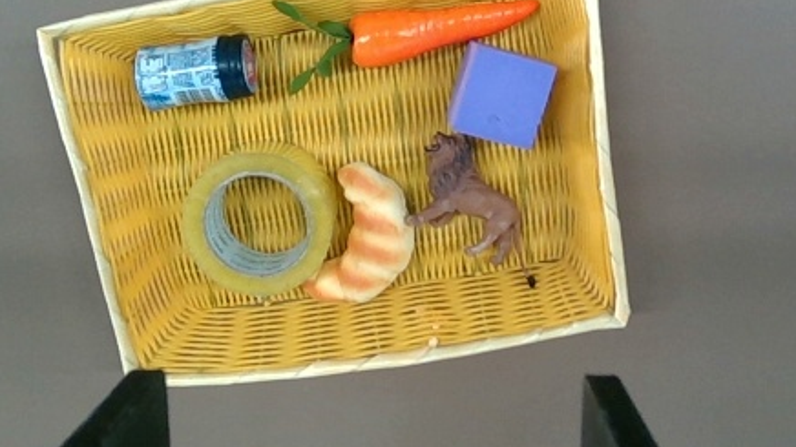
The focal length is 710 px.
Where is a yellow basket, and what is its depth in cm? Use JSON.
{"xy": [137, 157], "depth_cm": 55.9}
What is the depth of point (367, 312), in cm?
56.5
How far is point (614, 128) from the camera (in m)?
0.561
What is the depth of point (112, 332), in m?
0.597
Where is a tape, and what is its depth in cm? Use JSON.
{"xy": [243, 269], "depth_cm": 53.6}
